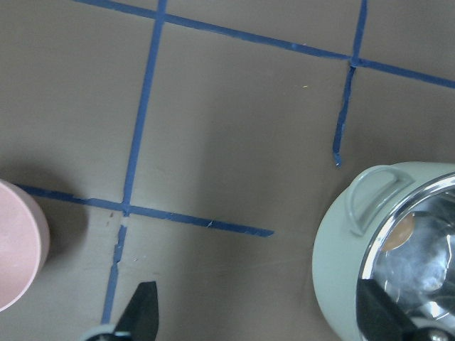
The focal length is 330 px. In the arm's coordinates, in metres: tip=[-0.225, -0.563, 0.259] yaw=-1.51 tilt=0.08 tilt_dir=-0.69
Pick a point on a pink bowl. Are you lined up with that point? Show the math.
Pink bowl: pixel (24, 230)
Going straight down, the gripper lands at: (228, 206)
Offset right in the image ≈ -0.244 m
Offset up in the image ≈ -0.022 m
Image right, in the arm's axes = (cos(yaw), sin(yaw)) = (cos(-1.51), sin(-1.51)) = (0.061, -0.998)
Image up, in the arm's axes = (-sin(yaw), cos(yaw)) = (0.998, 0.061)
Move = offset right · image right + offset up · image up = -0.244 · (0.061, -0.998) + (-0.022) · (0.998, 0.061) = (-0.037, 0.242) m
Target = tip + move = (-0.225, -0.563) + (-0.037, 0.242) = (-0.262, -0.321) m
Length of the move = √((-0.037)² + 0.242²) = 0.245 m
Lined up (within 0.02 m)? 0.245 ≥ 0.02, so no
